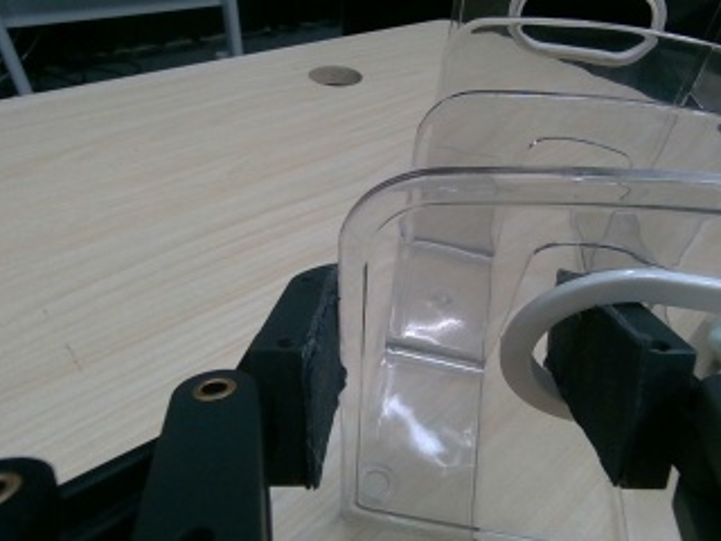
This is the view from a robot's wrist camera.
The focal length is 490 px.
For pixel (634, 260) and pixel (43, 136), which is farther from the camera? Tell me briefly. -> Farther: pixel (43, 136)
If you measured straight from pixel (221, 273) to pixel (620, 181) with a ruler, what would you get? Answer in a sentence. -> I'd say 21.9 cm.
How long would a straight line from pixel (323, 233) to pixel (634, 260) be? Tell me briefly. -> Roughly 21.8 cm.
At what distance from the camera does pixel (309, 456) appear? Tell me briefly. -> Estimated at 7.6 cm.
How far does the camera sit from pixel (620, 181)? Answer in a sentence. -> It's roughly 7.4 cm from the lens.
Depth to pixel (323, 233), please. Answer in a sentence. -> I'd estimate 28.7 cm.
